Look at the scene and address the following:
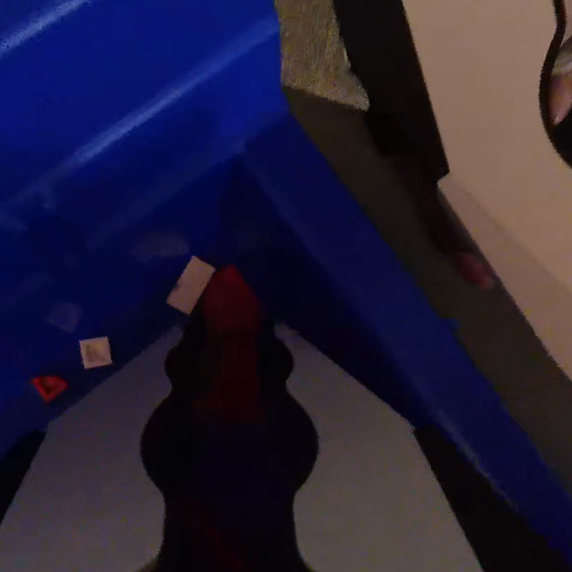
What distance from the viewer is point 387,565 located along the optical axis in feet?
0.219

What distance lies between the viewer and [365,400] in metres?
0.103

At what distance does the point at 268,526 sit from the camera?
0.142 m

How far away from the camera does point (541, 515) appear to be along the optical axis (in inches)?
4.52

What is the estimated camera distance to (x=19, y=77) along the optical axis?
0.207 ft

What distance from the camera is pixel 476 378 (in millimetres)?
119

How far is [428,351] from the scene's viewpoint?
118mm

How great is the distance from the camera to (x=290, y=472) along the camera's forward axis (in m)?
0.148

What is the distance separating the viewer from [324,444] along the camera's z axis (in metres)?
0.089
